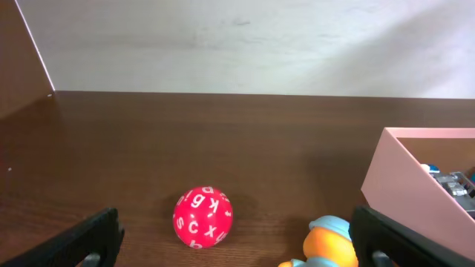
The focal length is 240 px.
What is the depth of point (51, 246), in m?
0.063
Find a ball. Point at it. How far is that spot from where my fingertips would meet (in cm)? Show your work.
Where the fingertips would meet: pixel (235, 219), depth ≈ 9.5 cm
Ball: pixel (203, 208), depth ≈ 23.0 cm
Ahead = object depth - fingertip depth = 23.0 - 9.5 = 13.5 cm
Right of the fingertips ≈ -3.2 cm
Down from the fingertips ≈ 3.8 cm
Total distance = √(ahead² + right² + down²) = √(13.5² + (-3.2)² + 3.8²) = 14.4 cm
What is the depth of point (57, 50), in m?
0.599
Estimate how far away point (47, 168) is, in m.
0.377
